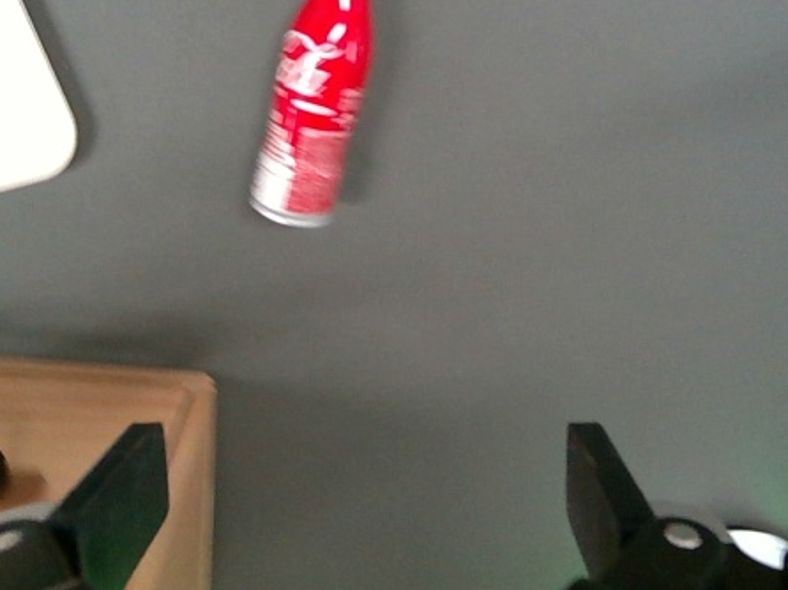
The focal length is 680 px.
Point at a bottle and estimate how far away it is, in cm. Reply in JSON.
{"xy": [325, 55], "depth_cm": 38.7}
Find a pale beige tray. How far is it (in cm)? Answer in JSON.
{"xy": [53, 417], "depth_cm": 44.6}
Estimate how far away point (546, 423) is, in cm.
55.8
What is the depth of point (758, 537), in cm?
62.2
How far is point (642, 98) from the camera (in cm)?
46.2
